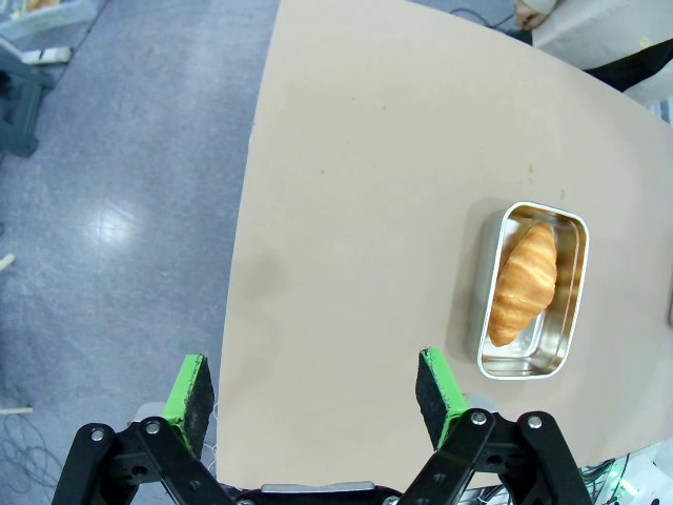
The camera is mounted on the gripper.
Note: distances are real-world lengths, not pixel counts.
(1) I'm wondering how far the spot at (149,154) is from the spot at (343,218).
Solution: The distance is about 105.7 cm.
(2) I'm wondering how far the spot at (385,78) is from the spot at (594,188).
Solution: The distance is about 31.0 cm.
(3) I'm wondering how far the spot at (101,319) is from the spot at (266,184).
Solution: The distance is about 115.0 cm.
(4) Looking at this photo, what's the depth of the spot at (266,184)?
Solution: I'd say 36.9 cm.
(5) Which has the larger distance to the camera, the spot at (385,78) or the spot at (101,319)?
Solution: The spot at (101,319), I'd say.
